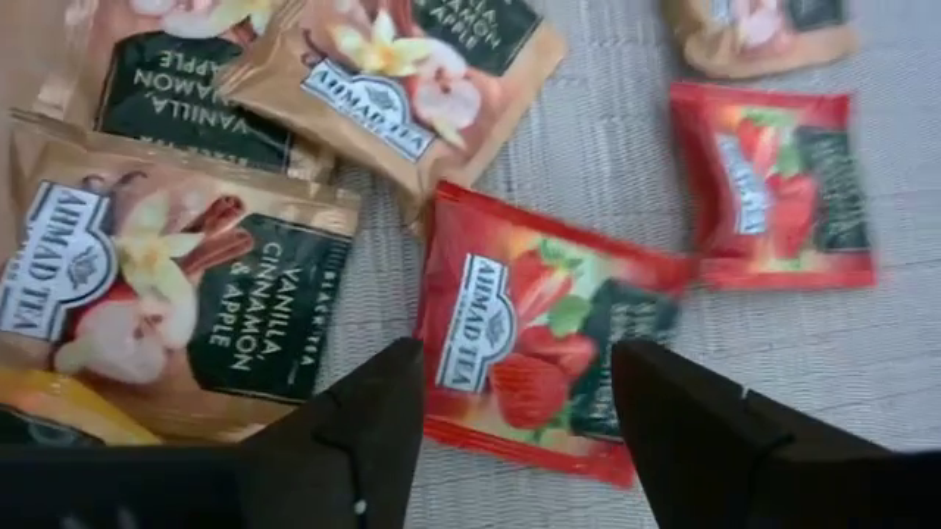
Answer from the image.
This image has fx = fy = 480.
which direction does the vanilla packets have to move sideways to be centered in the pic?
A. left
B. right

B

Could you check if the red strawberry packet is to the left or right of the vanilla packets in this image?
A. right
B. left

A

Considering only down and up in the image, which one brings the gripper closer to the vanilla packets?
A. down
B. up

B

